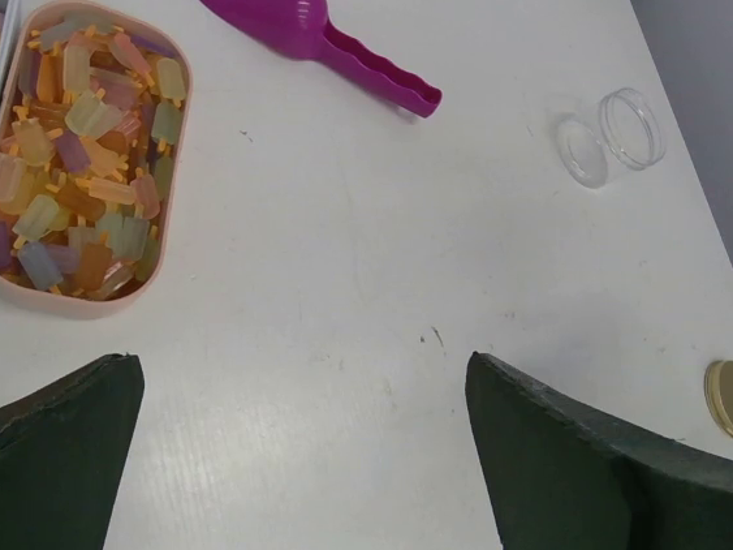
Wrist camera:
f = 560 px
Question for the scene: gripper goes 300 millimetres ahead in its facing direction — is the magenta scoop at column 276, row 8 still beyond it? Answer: Yes.
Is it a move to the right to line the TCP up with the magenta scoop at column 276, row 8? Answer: No.
